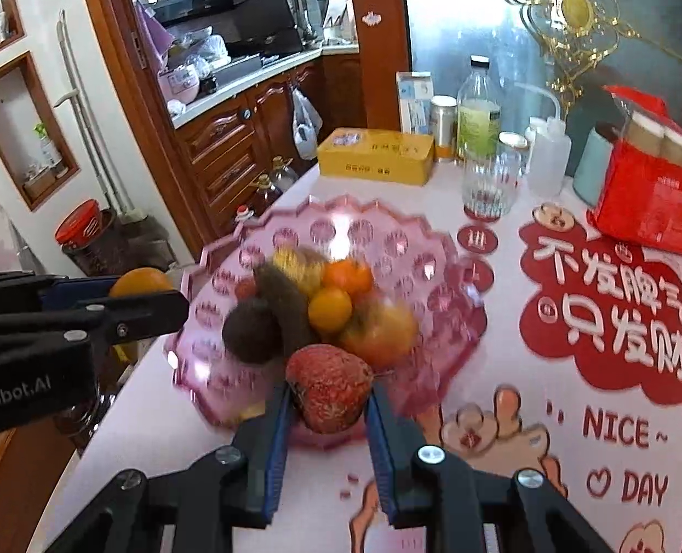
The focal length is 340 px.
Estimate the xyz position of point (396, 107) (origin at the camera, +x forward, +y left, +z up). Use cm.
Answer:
(59.1, -11.0, 33.2)

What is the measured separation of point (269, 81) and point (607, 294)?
64.27 inches

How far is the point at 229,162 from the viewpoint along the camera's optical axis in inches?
53.20

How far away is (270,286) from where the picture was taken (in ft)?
0.872

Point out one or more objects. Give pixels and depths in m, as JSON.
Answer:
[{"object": "red strawberry-shaped fruit", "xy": [328, 385], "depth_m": 0.102}, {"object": "white table", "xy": [527, 438], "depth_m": 0.231}, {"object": "orange", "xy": [142, 280], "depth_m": 0.136}]

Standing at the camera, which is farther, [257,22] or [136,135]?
[257,22]

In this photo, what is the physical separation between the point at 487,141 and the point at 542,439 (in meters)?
0.438

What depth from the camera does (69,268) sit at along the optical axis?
107.8 centimetres

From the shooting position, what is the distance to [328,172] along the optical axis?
1.802ft

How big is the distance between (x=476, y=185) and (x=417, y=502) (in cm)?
43.9

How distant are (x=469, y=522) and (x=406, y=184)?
19.97 inches

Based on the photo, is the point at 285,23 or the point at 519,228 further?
the point at 285,23

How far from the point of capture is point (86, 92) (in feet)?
2.636

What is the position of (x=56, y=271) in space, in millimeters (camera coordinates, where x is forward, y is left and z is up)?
(1032, 1190, 51)

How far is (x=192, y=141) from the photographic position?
1.120 meters

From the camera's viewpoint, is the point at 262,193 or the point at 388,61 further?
the point at 262,193

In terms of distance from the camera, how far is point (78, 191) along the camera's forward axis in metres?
1.040

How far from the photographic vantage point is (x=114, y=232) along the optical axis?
1.018m
